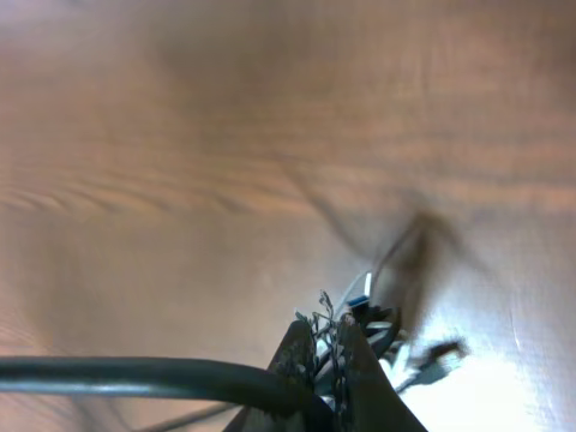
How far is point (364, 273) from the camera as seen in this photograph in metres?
0.286

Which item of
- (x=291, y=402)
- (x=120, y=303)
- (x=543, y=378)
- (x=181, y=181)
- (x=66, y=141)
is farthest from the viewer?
(x=66, y=141)

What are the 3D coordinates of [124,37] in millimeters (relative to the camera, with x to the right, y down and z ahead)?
(-168, -184, 412)

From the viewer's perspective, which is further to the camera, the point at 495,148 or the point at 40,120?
the point at 40,120

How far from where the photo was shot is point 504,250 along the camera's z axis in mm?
236

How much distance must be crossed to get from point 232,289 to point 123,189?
0.171 m

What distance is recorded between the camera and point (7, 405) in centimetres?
57.4

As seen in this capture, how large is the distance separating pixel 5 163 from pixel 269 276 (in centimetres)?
43.7

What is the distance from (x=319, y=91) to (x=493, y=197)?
14.8 centimetres

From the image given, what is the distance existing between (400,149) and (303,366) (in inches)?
8.79

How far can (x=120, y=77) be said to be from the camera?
417 millimetres

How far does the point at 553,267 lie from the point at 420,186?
0.095m

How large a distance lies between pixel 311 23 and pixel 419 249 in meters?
0.190

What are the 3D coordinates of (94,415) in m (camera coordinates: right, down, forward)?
(-0.226, 0.234, 0.472)

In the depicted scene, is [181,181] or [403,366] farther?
[181,181]

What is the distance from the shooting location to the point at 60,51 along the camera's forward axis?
0.469m

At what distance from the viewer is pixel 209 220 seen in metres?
0.362

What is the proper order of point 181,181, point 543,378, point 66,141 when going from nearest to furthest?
point 543,378
point 181,181
point 66,141

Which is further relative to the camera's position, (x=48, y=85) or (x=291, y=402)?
(x=48, y=85)

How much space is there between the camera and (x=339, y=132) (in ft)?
0.955

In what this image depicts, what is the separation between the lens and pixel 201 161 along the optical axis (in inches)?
14.33

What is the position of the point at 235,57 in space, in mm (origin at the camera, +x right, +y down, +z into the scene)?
(-44, -137, 338)

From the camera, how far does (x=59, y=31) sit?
1.538ft
